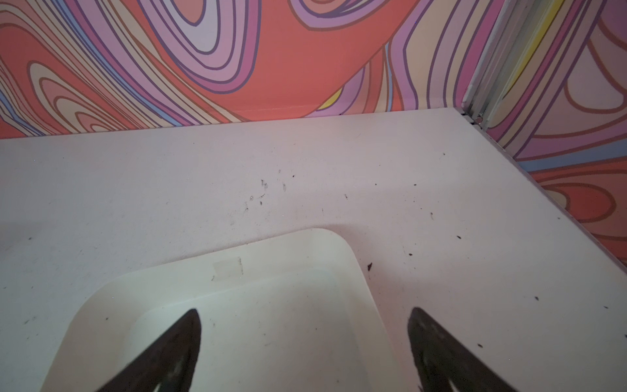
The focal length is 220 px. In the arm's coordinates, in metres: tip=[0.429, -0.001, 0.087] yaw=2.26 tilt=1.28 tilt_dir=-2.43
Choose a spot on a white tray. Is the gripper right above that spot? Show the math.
White tray: at (306, 250)
Spot straight below the gripper: (308, 364)
Error right in the image ≈ 0.001 m
Error up in the image ≈ 0.066 m
Image right, in the arm's axes = (cos(yaw), sin(yaw)) = (cos(2.26), sin(2.26)) = (-0.636, 0.772)
Image up, in the arm's axes = (-sin(yaw), cos(yaw)) = (-0.772, -0.636)
Move = error right × image right + error up × image up = 0.001 × (-0.636, 0.772) + 0.066 × (-0.772, -0.636) = (-0.052, -0.041) m
Goal = tip + move = (0.429, -0.001) + (-0.052, -0.041) = (0.377, -0.042) m
Length of the move = √((-0.052)² + (-0.041)²) = 0.066 m
Lined up (within 0.02 m)? 0.066 ≥ 0.02, so no
